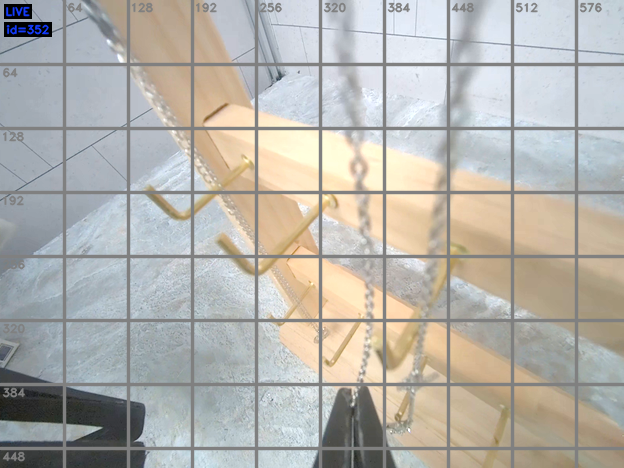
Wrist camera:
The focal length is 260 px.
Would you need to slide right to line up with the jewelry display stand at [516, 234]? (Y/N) Y
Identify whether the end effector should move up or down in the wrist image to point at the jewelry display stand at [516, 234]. up
